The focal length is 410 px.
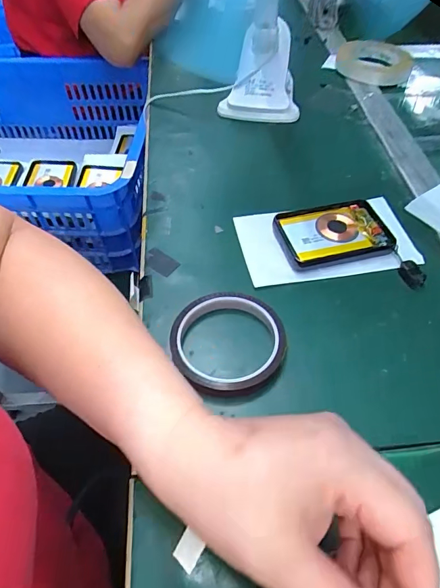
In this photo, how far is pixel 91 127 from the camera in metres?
0.878

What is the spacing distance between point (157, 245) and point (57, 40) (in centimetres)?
78.4

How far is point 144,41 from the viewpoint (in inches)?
29.31

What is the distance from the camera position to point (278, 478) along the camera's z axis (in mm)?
166

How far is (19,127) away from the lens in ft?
2.974

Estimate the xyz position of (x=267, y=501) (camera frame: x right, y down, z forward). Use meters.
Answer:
(0.019, 0.083, 0.163)

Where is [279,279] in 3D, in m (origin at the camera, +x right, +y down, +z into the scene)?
(0.056, -0.013, 0.383)

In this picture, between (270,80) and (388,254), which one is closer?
(388,254)

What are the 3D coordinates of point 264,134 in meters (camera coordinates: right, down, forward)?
(0.059, -0.212, 0.542)

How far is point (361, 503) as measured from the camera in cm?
15.8

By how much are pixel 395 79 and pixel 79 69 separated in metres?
0.574

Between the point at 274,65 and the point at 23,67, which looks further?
the point at 23,67

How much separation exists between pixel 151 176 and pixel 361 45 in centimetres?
41.5

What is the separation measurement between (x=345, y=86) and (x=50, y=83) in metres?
0.586

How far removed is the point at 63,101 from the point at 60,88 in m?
0.029

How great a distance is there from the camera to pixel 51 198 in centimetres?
55.0

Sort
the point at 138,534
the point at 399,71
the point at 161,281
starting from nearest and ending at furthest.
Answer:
the point at 138,534, the point at 161,281, the point at 399,71

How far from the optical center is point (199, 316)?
0.351m

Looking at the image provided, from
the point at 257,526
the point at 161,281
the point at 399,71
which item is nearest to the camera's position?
the point at 257,526

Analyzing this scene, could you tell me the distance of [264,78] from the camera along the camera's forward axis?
20.98 inches

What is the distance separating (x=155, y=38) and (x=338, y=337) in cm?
63.4

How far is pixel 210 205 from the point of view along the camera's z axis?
44.9 centimetres

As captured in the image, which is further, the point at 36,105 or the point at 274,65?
the point at 36,105
